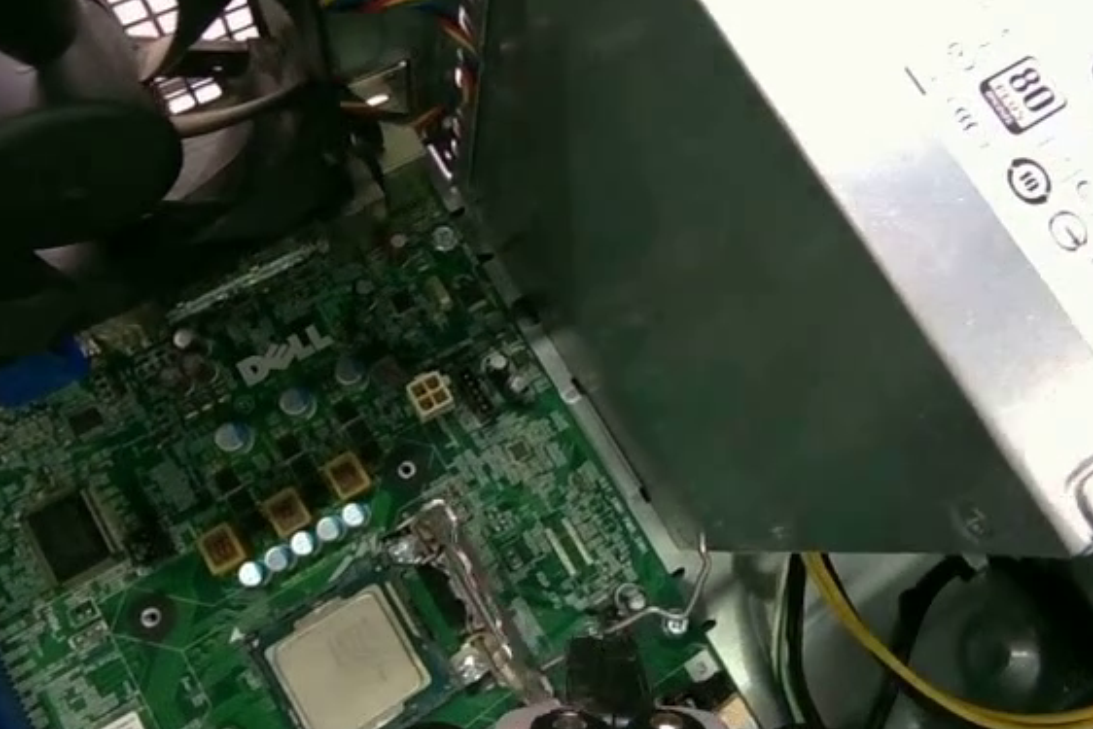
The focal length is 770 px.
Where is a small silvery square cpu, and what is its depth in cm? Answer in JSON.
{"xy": [347, 669], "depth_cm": 19.8}
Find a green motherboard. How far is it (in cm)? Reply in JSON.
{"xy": [172, 444], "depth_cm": 21.0}
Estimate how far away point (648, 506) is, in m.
0.235
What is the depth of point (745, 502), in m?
0.169
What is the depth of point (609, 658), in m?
0.134
